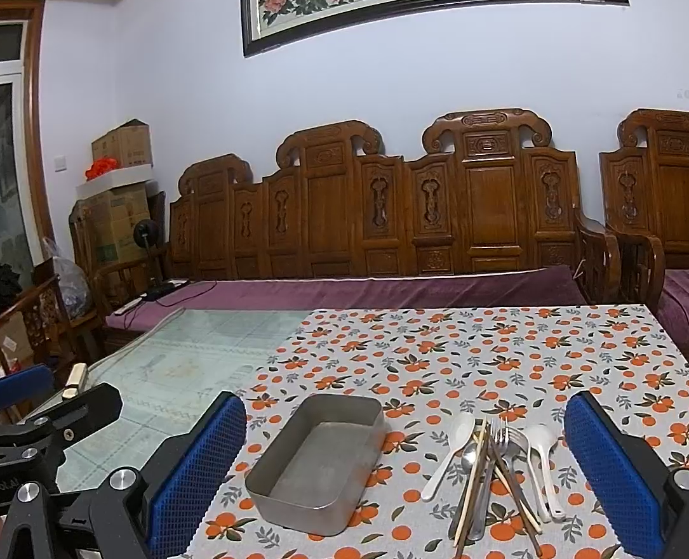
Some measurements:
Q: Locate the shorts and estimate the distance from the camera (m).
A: Not in frame.
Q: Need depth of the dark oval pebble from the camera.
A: Not in this picture.
Q: Where in the image do you see a metal tray, and how far from the camera (in m)?
A: <317, 463>, 0.489 m
Q: Tell me how far into the scene pixel <242, 347> sits, measured from the camera.
A: 0.911 m.
